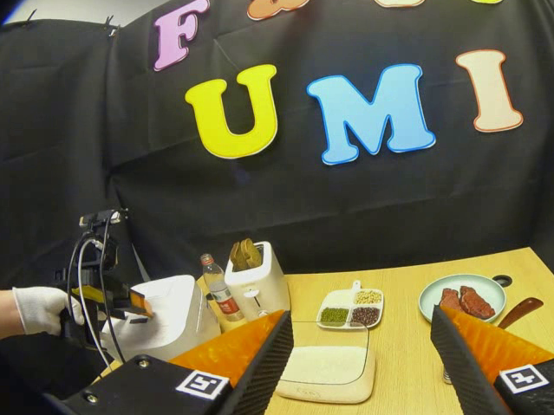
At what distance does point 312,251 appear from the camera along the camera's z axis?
3.019 ft

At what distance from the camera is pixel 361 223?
838 mm

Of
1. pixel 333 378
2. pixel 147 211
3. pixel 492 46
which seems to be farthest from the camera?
pixel 147 211

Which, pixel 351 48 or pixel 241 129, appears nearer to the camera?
pixel 351 48

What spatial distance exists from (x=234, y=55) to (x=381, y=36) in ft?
1.585

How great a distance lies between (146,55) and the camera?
906 mm

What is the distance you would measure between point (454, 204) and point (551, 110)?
511 millimetres

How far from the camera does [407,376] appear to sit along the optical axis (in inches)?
14.63

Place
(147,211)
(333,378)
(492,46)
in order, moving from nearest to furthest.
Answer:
(333,378), (492,46), (147,211)

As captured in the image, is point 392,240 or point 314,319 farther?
point 392,240

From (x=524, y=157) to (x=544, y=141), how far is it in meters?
0.102

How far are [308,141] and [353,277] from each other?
479 mm

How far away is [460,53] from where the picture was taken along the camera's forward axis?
1.913ft

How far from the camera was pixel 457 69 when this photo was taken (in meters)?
0.603

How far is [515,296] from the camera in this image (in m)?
0.426

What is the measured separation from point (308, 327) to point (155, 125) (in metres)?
0.926

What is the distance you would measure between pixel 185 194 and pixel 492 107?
1089 millimetres

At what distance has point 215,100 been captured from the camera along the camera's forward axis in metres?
0.864

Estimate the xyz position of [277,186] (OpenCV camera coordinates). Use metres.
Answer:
(0.001, -0.074, 0.889)

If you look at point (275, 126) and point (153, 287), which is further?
point (275, 126)

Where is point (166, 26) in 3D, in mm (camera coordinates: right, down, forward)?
(-534, -804, 852)

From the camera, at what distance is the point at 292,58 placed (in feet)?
2.481

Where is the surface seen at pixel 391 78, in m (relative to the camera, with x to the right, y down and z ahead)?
(0.312, -0.435, 0.685)
